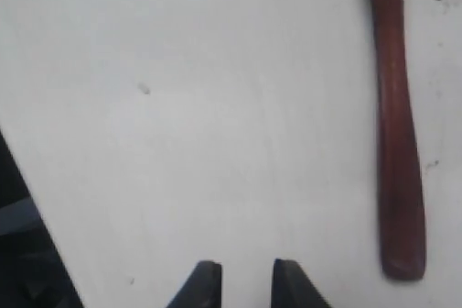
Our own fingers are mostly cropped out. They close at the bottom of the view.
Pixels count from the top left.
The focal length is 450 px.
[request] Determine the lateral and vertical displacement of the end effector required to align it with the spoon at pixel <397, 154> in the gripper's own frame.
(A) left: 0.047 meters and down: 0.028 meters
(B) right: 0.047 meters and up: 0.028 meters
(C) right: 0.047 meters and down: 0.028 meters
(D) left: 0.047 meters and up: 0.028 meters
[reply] B
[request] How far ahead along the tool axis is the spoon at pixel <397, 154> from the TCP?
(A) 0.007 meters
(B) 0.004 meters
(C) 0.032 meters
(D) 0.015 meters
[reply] C
